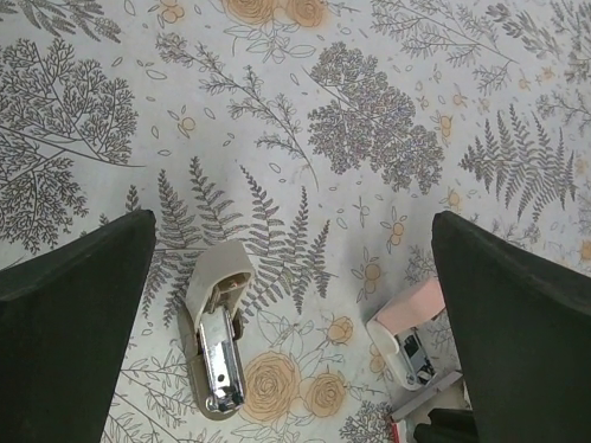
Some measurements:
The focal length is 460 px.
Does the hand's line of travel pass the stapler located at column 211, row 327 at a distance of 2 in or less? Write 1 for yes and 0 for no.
0
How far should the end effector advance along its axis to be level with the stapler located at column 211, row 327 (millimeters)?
5
